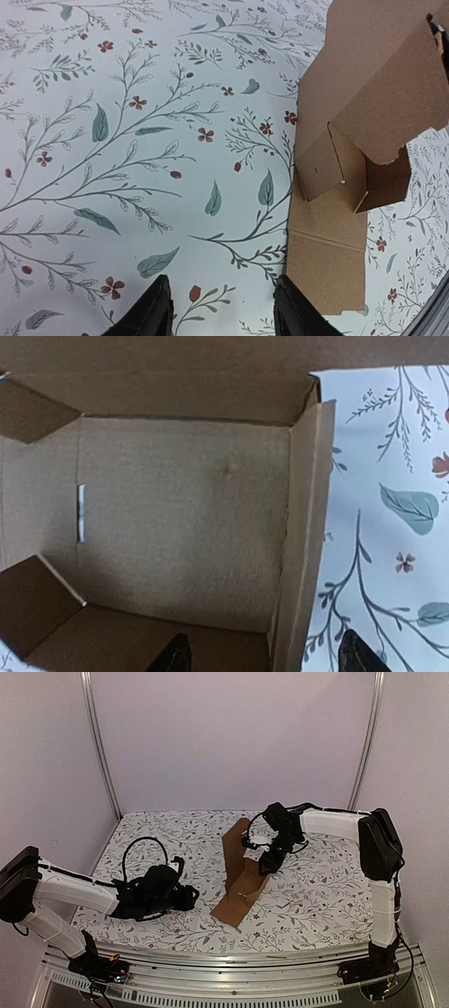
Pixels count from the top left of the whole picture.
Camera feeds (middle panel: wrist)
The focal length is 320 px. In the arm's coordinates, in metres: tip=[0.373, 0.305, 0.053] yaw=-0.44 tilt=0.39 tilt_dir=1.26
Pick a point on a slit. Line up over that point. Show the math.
Slit: pixel (80, 513)
Where the gripper would land: (269, 592)
Offset right in the picture ≈ -0.096 m
Offset up in the picture ≈ 0.037 m
Picture right, in the arm's axes = (cos(yaw), sin(yaw)) = (cos(-0.44), sin(-0.44)) = (0.905, -0.426)
Picture up, in the arm's axes = (-sin(yaw), cos(yaw)) = (0.426, 0.905)
Move = offset right × picture right + offset up × picture up = -0.096 × (0.905, -0.426) + 0.037 × (0.426, 0.905) = (-0.071, 0.074) m
Goal = tip + move = (0.373, 0.305) + (-0.071, 0.074) = (0.302, 0.379) m
Distance to move = √((-0.071)² + 0.074²) = 0.103 m
Lined up to begin with (within 0.02 m)? 0.103 ≥ 0.02, so no
